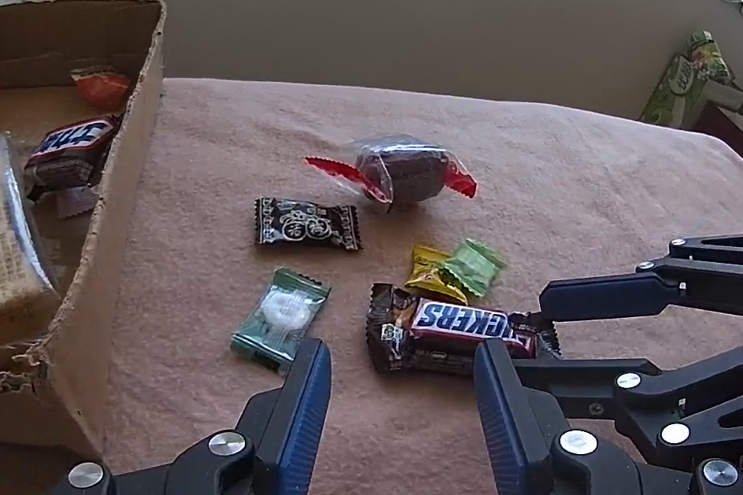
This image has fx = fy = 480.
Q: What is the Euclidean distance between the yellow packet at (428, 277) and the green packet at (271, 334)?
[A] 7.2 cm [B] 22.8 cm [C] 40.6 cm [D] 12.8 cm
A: A
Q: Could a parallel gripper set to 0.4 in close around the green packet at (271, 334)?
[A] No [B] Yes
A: A
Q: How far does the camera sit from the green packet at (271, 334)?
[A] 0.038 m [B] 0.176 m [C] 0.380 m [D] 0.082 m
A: B
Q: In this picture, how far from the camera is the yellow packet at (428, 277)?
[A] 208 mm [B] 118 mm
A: A
